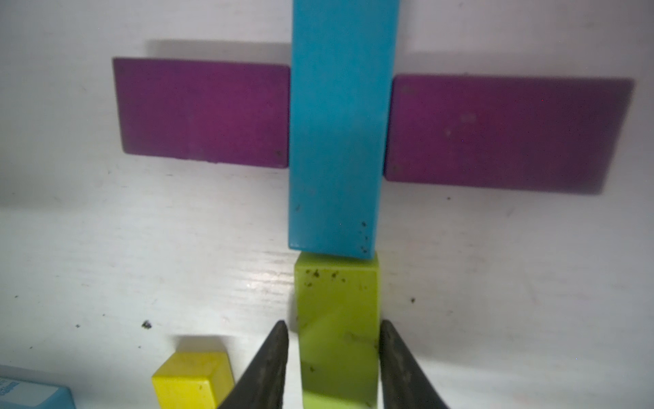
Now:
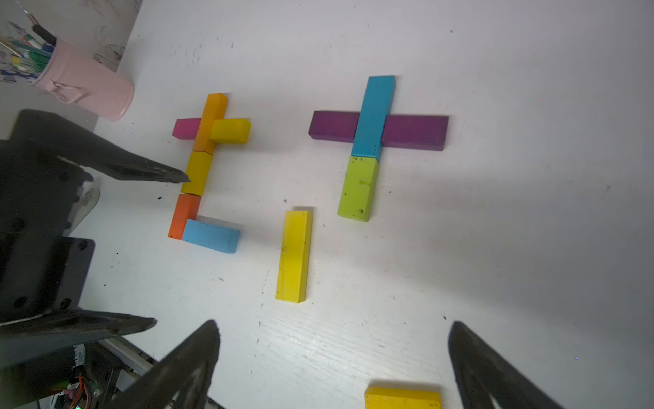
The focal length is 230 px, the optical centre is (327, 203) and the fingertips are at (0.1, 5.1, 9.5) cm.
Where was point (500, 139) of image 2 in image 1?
out of view
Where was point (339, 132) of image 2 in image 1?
[231, 150]
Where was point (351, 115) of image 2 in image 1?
[259, 77]
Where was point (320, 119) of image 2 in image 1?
[147, 97]
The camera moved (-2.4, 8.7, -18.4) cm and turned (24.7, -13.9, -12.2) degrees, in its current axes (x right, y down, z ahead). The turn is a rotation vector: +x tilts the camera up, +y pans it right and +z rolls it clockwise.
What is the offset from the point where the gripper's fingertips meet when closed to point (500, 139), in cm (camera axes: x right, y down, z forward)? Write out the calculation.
Same point in image 1: out of view, so can't triangulate
Estimated depth ~ 21.2 cm
Right of the camera ~ 15.9 cm
Down from the camera ~ -5.5 cm
Offset = (right, down, depth) - fingertips = (15.9, -5.5, 21.2) - (0.1, 5.1, 9.5) = (15.8, -10.6, 11.7) cm
Is that point where the fingertips would close? no
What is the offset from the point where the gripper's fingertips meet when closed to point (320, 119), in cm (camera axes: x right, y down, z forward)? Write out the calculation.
Same point in image 1: (147, 97)
Lens distortion: small
Without the rotation = (147, 97) rotated by (-24.7, 13.9, 12.2) degrees = (248, 186)
Parallax in x = 248 - 320 = -72 px
Pixels from centre = 248 - 327 = -79 px
Depth = (focal length * move right - pixels from centre * move ahead) / parallax = (230 * (-2.4) - (-79) * (-18.4)) / (-72) = (-552 - 1453.6) / (-72) = -2005.6 / (-72) = 27.9 cm
Right of the camera ~ -0.9 cm
Down from the camera ~ -9.4 cm
Offset = (right, down, depth) - fingertips = (-0.9, -9.4, 27.9) - (0.1, 5.1, 9.5) = (-1.0, -14.5, 18.4) cm
Is that point where the fingertips would close? no
